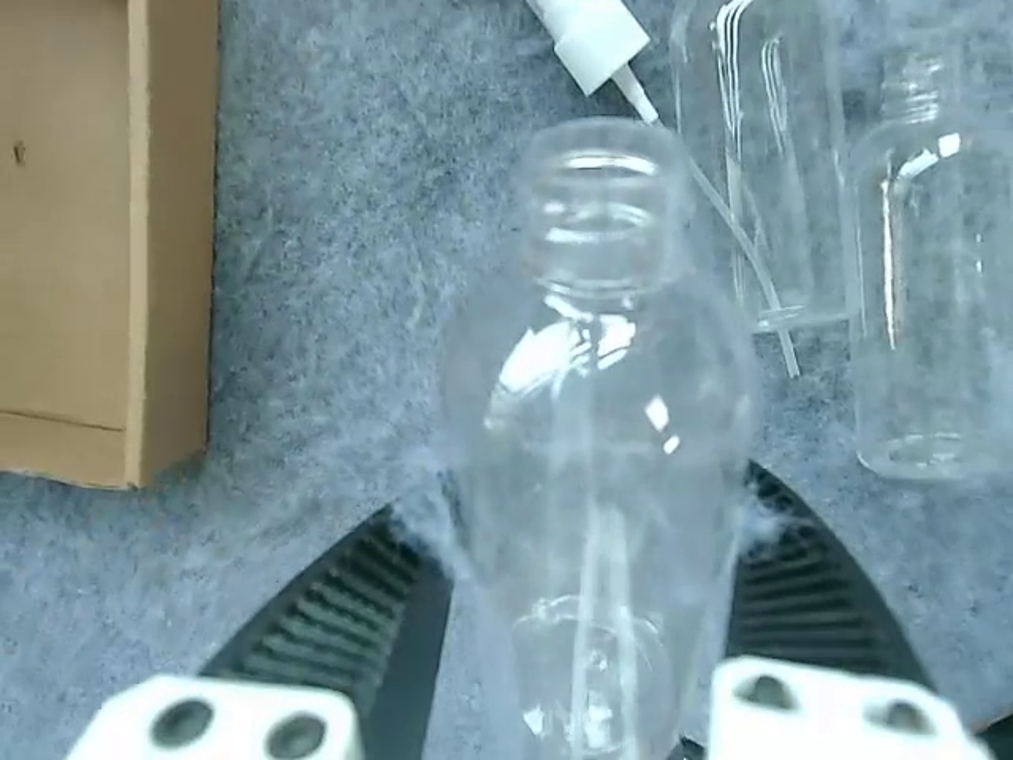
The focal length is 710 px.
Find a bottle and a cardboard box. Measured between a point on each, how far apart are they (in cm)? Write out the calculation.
Bottle: at (754, 62), depth ~ 21.0 cm
Cardboard box: at (106, 79), depth ~ 22.9 cm
Difference in the image plane ~ 20.1 cm
Depth difference = 22.9 - 21.0 = 1.9 cm
Distance = sqrt(difference in the image plane**2 + depth difference**2) = sqrt(20.1**2 + 1.9**2) = 20.2 cm
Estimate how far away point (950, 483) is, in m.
0.23
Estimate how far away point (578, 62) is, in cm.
20.2
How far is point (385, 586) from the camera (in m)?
0.10
